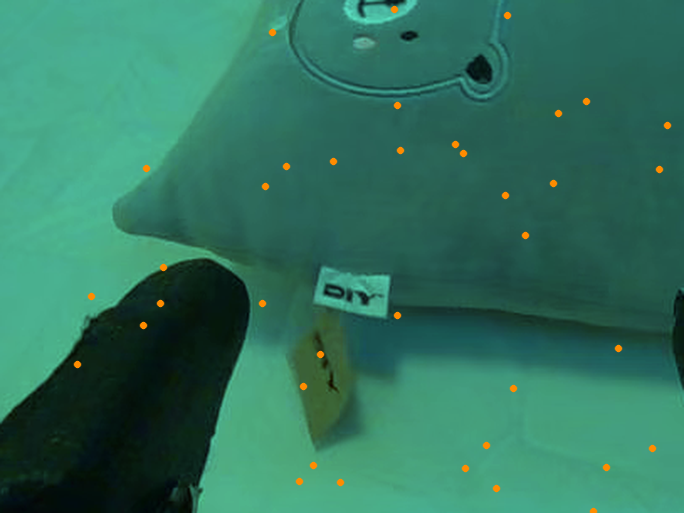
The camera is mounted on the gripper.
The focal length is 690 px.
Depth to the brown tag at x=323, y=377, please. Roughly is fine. 288 mm, roughly.
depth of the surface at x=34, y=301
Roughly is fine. The camera is 379 mm from the surface at x=34, y=301.
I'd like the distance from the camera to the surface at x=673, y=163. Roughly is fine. The surface at x=673, y=163 sits about 227 mm away.
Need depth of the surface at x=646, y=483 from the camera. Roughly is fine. Approximately 265 mm.
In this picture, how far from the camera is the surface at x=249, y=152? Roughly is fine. About 247 mm from the camera.
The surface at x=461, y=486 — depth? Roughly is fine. Close to 275 mm.
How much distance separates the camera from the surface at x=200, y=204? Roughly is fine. Maybe 256 mm.
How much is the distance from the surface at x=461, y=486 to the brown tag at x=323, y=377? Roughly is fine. Close to 71 mm.
